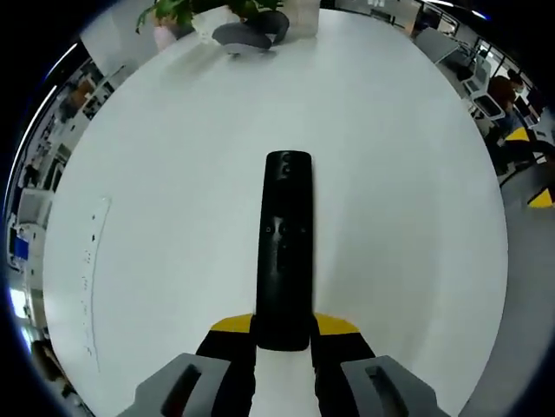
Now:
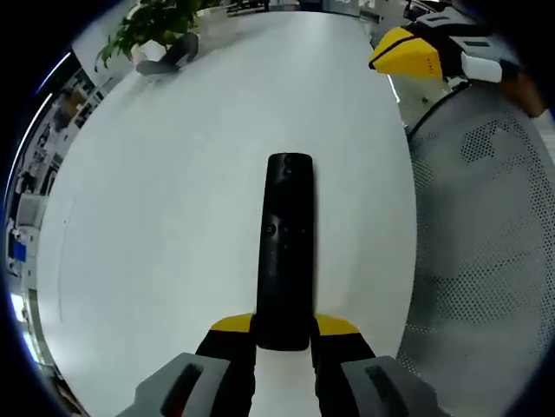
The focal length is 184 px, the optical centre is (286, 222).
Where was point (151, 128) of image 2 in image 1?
[293, 118]
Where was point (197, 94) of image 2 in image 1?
[347, 93]
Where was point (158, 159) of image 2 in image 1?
[351, 177]
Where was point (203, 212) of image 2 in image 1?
[435, 256]
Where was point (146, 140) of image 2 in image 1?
[296, 135]
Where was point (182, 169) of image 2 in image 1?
[401, 204]
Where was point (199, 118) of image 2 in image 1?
[382, 134]
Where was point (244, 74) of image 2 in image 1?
[388, 88]
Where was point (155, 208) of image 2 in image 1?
[381, 253]
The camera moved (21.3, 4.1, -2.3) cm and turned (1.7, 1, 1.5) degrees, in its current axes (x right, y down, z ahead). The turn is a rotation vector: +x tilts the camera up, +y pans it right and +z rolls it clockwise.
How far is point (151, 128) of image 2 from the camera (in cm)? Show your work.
In image 1: (293, 118)
Lens distortion: too large to triangulate
Depth ≈ 19.9 cm
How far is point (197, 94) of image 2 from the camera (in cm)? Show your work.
In image 1: (347, 93)
Lens distortion: too large to triangulate
Depth ≈ 21.3 cm
